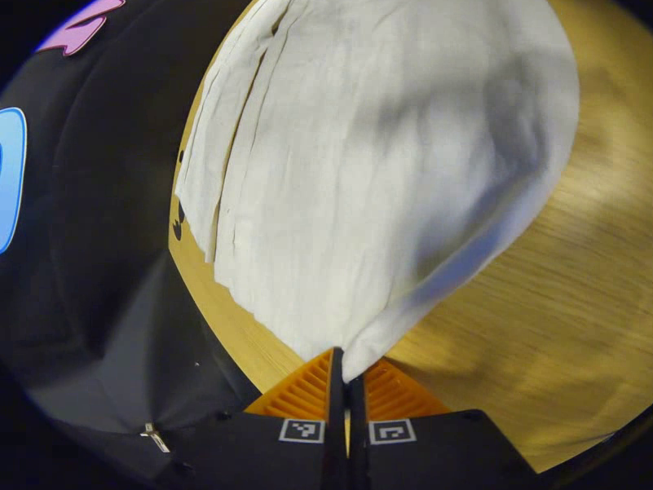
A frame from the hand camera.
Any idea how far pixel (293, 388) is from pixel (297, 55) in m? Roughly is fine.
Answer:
About 0.27 m, straight-line.
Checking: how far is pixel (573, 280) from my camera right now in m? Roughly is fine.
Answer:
It's about 0.06 m away.
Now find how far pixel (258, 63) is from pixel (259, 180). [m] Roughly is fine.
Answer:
About 0.17 m apart.
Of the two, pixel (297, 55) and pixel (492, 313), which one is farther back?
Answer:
Farther: pixel (297, 55)
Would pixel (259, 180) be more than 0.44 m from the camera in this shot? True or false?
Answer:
False.
